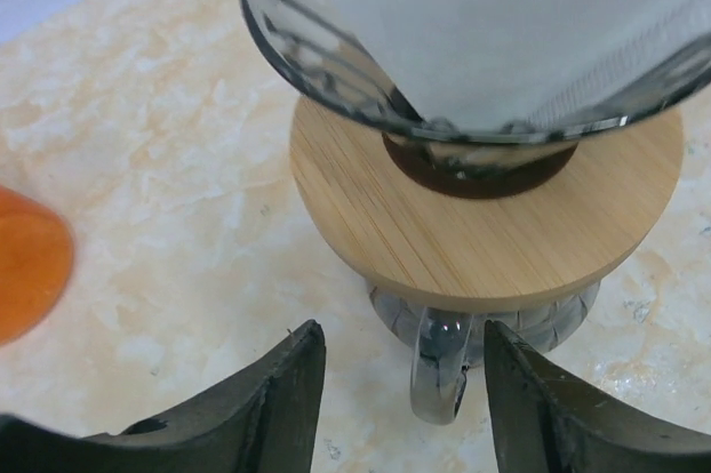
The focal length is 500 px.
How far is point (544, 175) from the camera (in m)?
0.139
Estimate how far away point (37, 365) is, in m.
0.251
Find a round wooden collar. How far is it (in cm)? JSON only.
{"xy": [468, 255], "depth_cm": 13.3}
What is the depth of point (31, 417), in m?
0.239
